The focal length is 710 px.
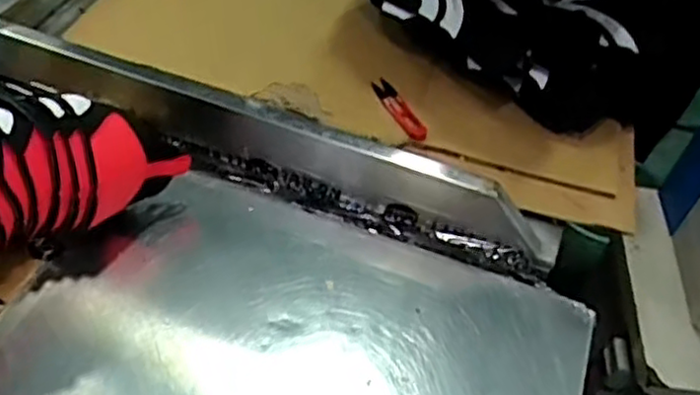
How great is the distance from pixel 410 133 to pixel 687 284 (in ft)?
1.249

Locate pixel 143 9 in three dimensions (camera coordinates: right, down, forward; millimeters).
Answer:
(-252, -230, 869)

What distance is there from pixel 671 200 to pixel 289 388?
1.922 feet

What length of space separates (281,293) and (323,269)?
4.8 centimetres

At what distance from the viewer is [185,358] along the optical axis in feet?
2.016

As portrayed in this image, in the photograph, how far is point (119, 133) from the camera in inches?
24.96

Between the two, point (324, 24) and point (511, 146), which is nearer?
point (511, 146)

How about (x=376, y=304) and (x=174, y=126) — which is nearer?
(x=376, y=304)

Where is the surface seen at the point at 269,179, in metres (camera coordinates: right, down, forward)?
(-0.085, -0.019, 0.754)

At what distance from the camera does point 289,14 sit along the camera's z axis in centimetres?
89.7

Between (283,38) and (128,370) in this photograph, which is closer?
(128,370)

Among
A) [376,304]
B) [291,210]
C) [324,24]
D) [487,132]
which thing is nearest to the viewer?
[376,304]

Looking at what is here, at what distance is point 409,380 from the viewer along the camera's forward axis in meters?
0.620

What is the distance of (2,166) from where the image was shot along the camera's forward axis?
0.575 meters

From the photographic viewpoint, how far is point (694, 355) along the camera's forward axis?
81.3cm

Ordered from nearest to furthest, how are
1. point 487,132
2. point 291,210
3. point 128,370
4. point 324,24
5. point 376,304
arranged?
point 128,370, point 376,304, point 291,210, point 487,132, point 324,24

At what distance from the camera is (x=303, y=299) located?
671 mm

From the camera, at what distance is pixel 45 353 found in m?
0.621

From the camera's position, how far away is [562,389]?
0.627 metres

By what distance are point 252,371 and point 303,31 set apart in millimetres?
448

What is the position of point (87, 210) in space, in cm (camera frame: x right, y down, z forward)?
(-23.0, 1.2, 62.1)

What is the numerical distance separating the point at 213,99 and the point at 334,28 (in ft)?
0.796

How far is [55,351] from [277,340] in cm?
19.4
